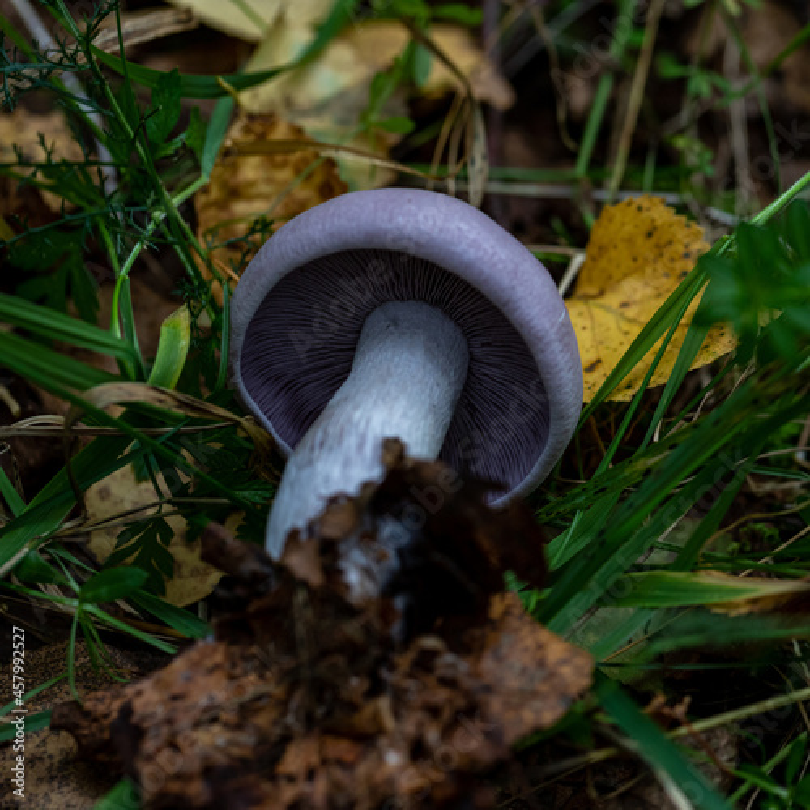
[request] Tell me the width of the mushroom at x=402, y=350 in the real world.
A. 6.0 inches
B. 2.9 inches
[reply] B. 2.9 inches
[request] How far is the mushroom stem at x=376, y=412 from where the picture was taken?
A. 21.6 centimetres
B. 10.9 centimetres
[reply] A. 21.6 centimetres
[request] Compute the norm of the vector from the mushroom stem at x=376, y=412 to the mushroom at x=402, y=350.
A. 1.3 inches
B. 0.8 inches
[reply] B. 0.8 inches
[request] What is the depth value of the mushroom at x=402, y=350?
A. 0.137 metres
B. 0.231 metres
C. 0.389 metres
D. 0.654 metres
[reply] B. 0.231 metres
